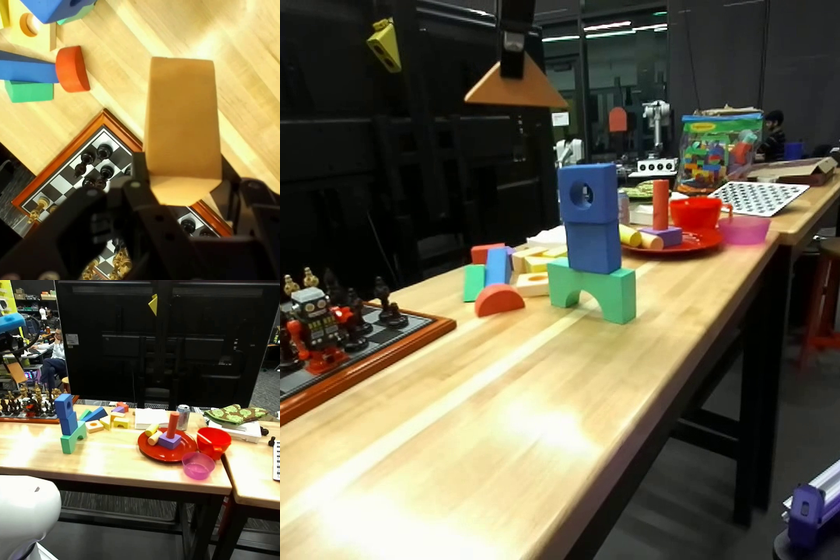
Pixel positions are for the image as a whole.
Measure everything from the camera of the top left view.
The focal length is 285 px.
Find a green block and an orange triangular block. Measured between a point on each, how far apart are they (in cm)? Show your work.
Green block: pixel (30, 92), depth ≈ 51.6 cm
Orange triangular block: pixel (182, 117), depth ≈ 15.7 cm
Gap in the image plane ≈ 21.7 cm
Depth gap = 51.6 - 15.7 = 35.9 cm
Straight-line distance = √(gap in the image plane² + depth gap²) = √(21.7² + 35.9²) = 41.9 cm
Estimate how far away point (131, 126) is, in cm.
53.9
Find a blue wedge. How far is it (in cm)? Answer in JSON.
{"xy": [13, 68], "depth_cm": 49.3}
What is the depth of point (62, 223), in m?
0.098
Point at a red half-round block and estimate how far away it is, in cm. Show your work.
Location: (71, 69)
Opposite edges: (65, 47), (75, 92)
Apparent size = √((75 - 65)² + (92 - 47)²) = 46 px
Real size ≈ 7.6 cm
Distance from the camera = focal length × real size / apparent size = 285 × 7.6 / 46 = 47.1 cm
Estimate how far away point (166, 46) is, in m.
0.451
